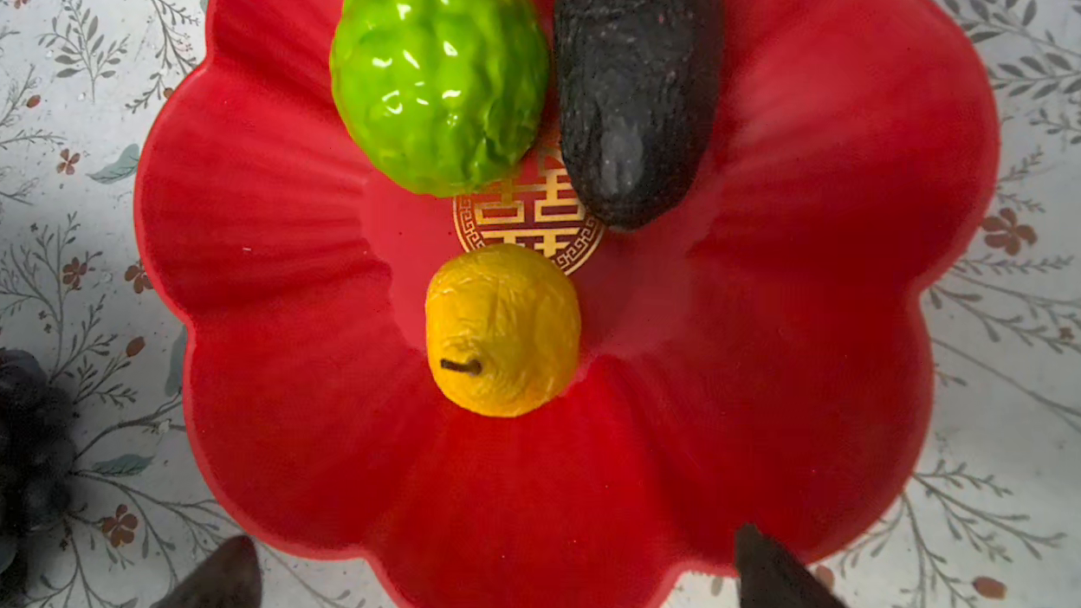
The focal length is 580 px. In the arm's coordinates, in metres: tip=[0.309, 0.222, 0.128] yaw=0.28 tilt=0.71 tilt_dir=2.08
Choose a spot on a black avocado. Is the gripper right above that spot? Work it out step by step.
Black avocado: pixel (637, 74)
Spot straight below the gripper: (558, 475)
Offset right in the picture ≈ 0.030 m
Offset up in the picture ≈ 0.109 m
Picture right, in the arm's axes = (cos(yaw), sin(yaw)) = (cos(0.28), sin(0.28)) = (0.961, 0.276)
Picture up, in the arm's axes = (-sin(yaw), cos(yaw)) = (-0.276, 0.961)
Move = offset right × picture right + offset up × picture up = 0.030 × (0.961, 0.276) + 0.109 × (-0.276, 0.961) = (-0.001, 0.113) m
New position = tip + move = (0.309, 0.222) + (-0.001, 0.113) = (0.308, 0.335) m
Length of the move = √((-0.001)² + 0.113²) = 0.113 m
Lined up (within 0.02 m)? 0.113 ≥ 0.02, so no
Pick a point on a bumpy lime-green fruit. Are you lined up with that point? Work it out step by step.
Bumpy lime-green fruit: pixel (438, 63)
Spot straight below the gripper: (558, 475)
Offset right in the picture ≈ -0.025 m
Offset up in the picture ≈ 0.110 m
Picture right, in the arm's axes = (cos(yaw), sin(yaw)) = (cos(0.28), sin(0.28)) = (0.961, 0.276)
Picture up, in the arm's axes = (-sin(yaw), cos(yaw)) = (-0.276, 0.961)
Move = offset right × picture right + offset up × picture up = -0.025 × (0.961, 0.276) + 0.110 × (-0.276, 0.961) = (-0.054, 0.099) m
New position = tip + move = (0.309, 0.222) + (-0.054, 0.099) = (0.255, 0.321) m
Length of the move = √((-0.054)² + 0.099²) = 0.113 m
Lined up (within 0.02 m)? 0.113 ≥ 0.02, so no
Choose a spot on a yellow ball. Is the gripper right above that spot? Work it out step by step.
Yellow ball: pixel (503, 330)
Spot straight below the gripper: (558, 475)
Offset right in the picture ≈ -0.010 m
Offset up in the picture ≈ 0.041 m
Picture right, in the arm's axes = (cos(yaw), sin(yaw)) = (cos(0.28), sin(0.28)) = (0.961, 0.276)
Picture up, in the arm's axes = (-sin(yaw), cos(yaw)) = (-0.276, 0.961)
Move = offset right × picture right + offset up × picture up = -0.010 × (0.961, 0.276) + 0.041 × (-0.276, 0.961) = (-0.021, 0.037) m
New position = tip + move = (0.309, 0.222) + (-0.021, 0.037) = (0.288, 0.259) m
Length of the move = √((-0.021)² + 0.037²) = 0.043 m
Lined up (within 0.02 m)? 0.043 ≥ 0.02, so no
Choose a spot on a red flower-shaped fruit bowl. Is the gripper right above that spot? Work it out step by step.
Red flower-shaped fruit bowl: pixel (825, 183)
Spot straight below the gripper: (558, 475)
Offset right in the picture ≈ 0.086 m
Offset up in the picture ≈ 0.083 m
Picture right, in the arm's axes = (cos(yaw), sin(yaw)) = (cos(0.28), sin(0.28)) = (0.961, 0.276)
Picture up, in the arm's axes = (-sin(yaw), cos(yaw)) = (-0.276, 0.961)
Move = offset right × picture right + offset up × picture up = 0.086 × (0.961, 0.276) + 0.083 × (-0.276, 0.961) = (0.060, 0.103) m
New position = tip + move = (0.309, 0.222) + (0.060, 0.103) = (0.369, 0.325) m
Length of the move = √(0.060² + 0.103²) = 0.119 m
Lined up (within 0.02 m)? 0.119 ≥ 0.02, so no
